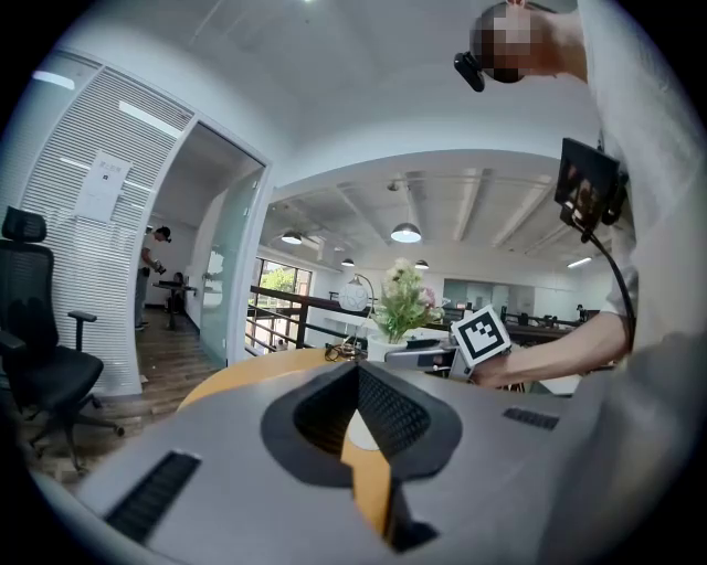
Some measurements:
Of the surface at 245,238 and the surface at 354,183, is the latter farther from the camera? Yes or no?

Yes.

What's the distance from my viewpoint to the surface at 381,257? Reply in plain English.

Maybe 20.1 feet.

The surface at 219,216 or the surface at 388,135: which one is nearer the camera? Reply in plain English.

The closer one is the surface at 388,135.

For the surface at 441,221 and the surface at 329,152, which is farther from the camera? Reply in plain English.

The surface at 441,221 is the farther one.

